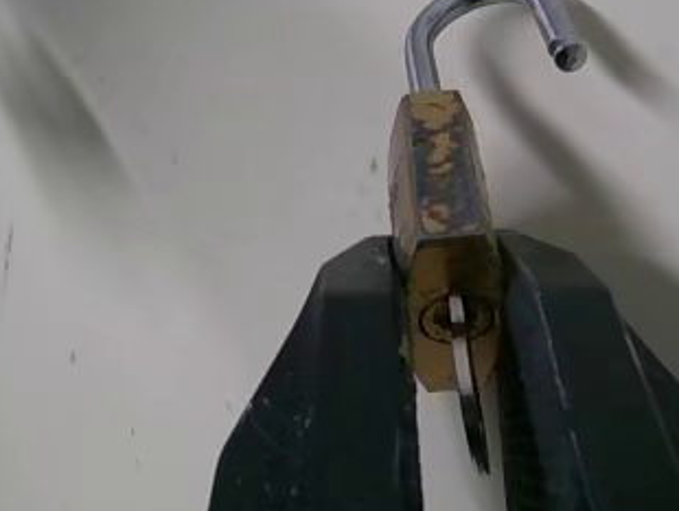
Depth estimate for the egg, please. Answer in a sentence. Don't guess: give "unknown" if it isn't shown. unknown
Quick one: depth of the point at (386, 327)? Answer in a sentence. From the look of it, the point at (386, 327) is 3.0 inches from the camera.
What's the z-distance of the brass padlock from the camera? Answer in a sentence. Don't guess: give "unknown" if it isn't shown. The depth at the brass padlock is 3.6 inches.
